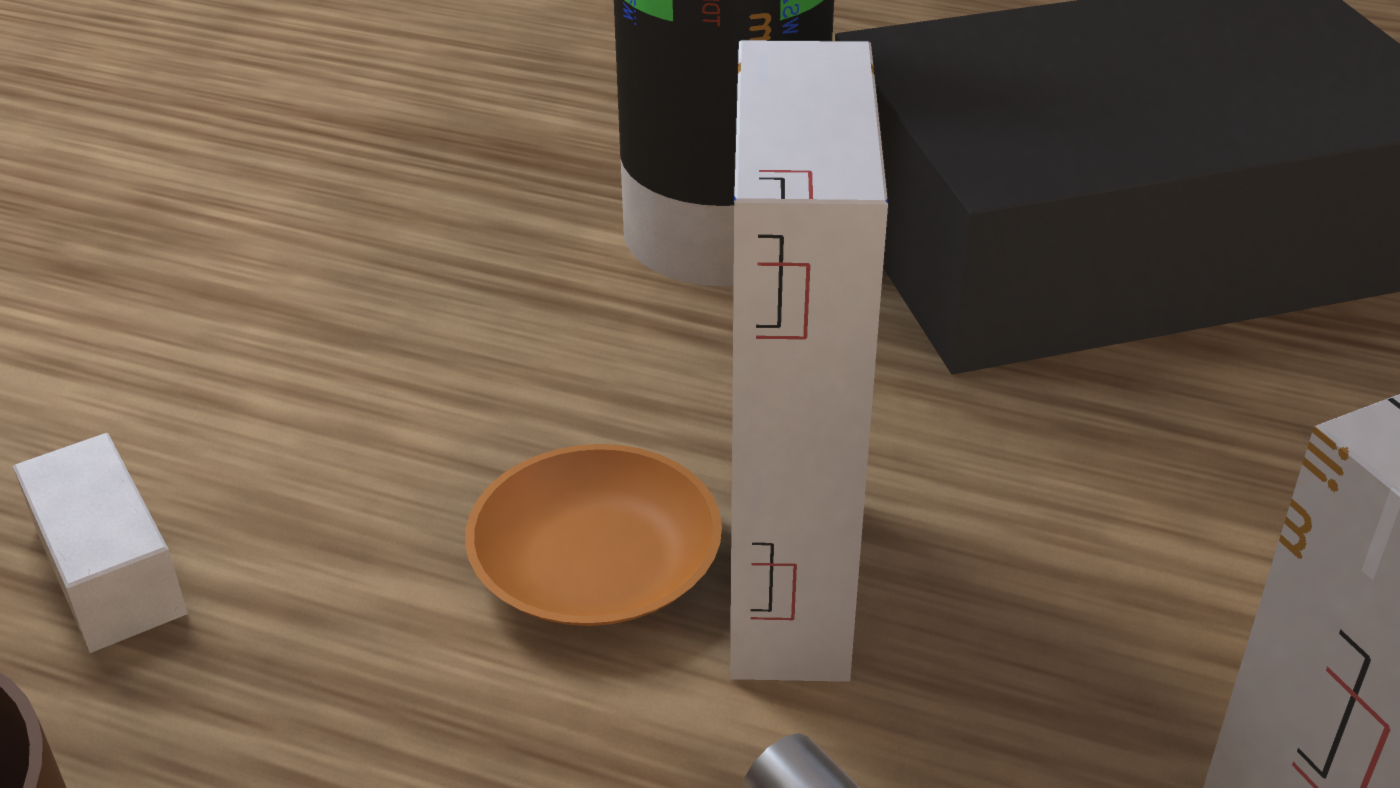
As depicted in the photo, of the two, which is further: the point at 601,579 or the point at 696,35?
the point at 696,35

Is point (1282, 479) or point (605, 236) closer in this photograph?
point (1282, 479)

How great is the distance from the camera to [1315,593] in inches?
13.83

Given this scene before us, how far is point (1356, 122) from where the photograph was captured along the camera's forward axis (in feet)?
2.088

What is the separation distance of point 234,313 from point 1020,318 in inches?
12.57

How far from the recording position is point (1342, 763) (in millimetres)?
360

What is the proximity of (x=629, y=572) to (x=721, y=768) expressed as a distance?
0.084m

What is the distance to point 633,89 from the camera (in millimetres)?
646

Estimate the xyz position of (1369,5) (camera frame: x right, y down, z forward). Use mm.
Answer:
(364, -211, 884)

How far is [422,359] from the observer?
25.44 inches

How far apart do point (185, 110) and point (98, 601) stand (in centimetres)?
35.8

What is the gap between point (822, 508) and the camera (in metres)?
0.468

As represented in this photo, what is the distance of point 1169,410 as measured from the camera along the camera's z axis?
619mm

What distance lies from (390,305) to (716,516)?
19.9 cm

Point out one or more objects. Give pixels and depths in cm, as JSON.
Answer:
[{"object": "bowl", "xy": [593, 534], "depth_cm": 56.3}]

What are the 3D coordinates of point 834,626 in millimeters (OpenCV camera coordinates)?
(41, 71, 499)

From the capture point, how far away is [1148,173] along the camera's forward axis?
23.94 inches

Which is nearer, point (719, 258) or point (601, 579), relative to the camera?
point (601, 579)
